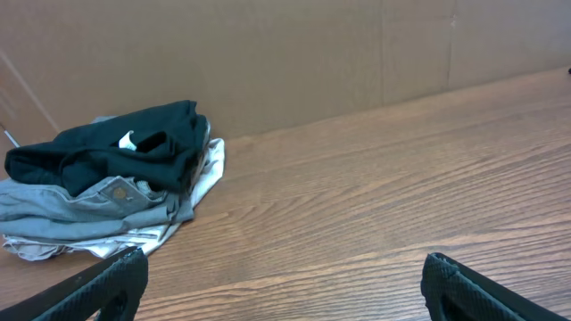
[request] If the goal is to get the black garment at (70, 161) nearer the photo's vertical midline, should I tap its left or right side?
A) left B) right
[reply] A) left
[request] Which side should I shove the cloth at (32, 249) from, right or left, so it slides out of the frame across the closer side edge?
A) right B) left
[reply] A) right
